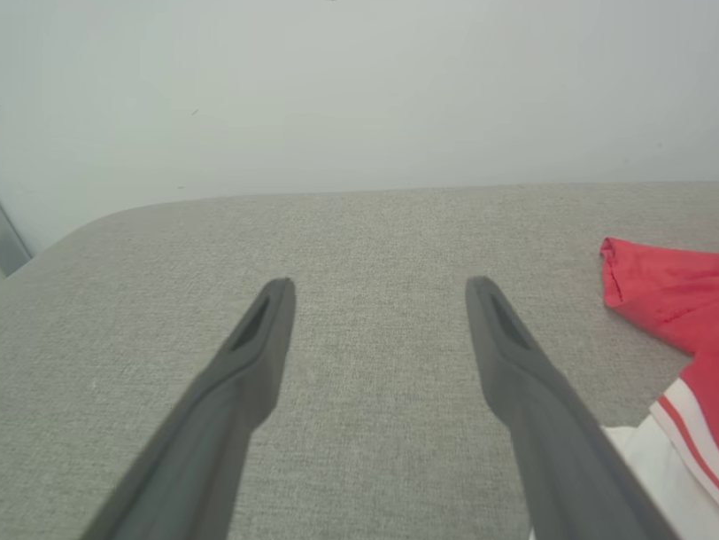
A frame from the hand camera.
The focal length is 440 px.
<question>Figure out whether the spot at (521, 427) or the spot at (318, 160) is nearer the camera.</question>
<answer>spot at (521, 427)</answer>
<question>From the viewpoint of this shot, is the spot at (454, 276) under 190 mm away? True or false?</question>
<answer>False.</answer>
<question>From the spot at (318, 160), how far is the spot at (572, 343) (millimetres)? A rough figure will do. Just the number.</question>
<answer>488</answer>
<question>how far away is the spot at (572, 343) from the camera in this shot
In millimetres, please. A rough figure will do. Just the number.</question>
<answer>224</answer>
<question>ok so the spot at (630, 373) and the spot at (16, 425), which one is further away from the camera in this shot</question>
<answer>spot at (16, 425)</answer>
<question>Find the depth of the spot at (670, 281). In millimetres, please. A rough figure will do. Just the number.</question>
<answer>234</answer>
